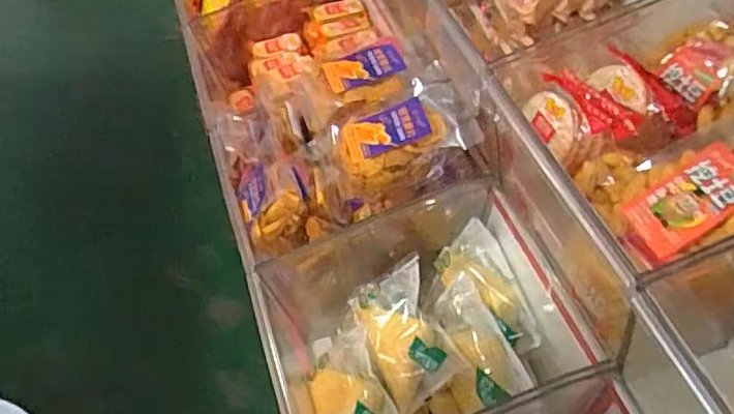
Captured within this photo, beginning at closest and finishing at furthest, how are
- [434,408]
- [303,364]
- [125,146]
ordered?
1. [434,408]
2. [303,364]
3. [125,146]

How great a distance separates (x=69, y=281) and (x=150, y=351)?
355mm

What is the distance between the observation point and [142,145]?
2.144m

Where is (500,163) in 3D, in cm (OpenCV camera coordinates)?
(14.5, -4.8, 70.1)

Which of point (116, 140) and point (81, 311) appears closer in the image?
point (81, 311)

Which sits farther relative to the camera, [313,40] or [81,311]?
[81,311]

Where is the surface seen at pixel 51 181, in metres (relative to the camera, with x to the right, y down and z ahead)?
(-1.010, -0.081, 2.066)

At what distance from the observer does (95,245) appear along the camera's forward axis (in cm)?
197.6

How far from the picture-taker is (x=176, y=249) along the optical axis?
6.096 ft

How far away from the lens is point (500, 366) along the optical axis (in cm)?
67.9

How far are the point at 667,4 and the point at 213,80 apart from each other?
0.737m

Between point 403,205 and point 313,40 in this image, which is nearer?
point 403,205

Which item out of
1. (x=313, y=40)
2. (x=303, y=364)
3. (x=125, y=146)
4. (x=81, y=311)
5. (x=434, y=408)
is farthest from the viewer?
(x=125, y=146)

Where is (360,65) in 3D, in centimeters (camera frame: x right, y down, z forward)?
(-0.8, -16.2, 74.0)

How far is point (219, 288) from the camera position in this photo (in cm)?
180.1

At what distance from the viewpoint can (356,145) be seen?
2.281 ft

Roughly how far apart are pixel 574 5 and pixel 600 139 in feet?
0.880

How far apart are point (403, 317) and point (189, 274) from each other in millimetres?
1239

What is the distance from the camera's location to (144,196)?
1.996 metres

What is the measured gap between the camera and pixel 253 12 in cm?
103.0

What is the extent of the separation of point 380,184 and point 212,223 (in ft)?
4.081

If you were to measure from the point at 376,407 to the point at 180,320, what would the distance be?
49.94 inches

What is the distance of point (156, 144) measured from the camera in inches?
83.85
